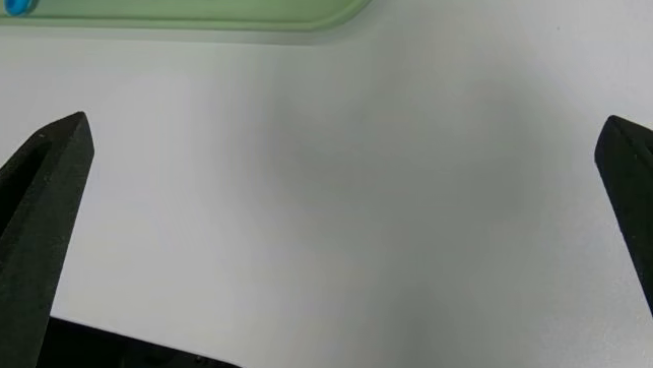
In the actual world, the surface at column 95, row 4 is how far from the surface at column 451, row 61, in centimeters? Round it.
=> About 18 centimeters.
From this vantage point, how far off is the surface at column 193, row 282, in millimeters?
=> About 296 millimeters.
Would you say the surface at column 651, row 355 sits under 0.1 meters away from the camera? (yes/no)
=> No.
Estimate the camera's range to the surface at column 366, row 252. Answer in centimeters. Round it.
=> About 27 centimeters.
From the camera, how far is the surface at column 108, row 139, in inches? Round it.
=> About 12 inches.
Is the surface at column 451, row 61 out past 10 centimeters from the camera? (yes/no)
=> Yes.
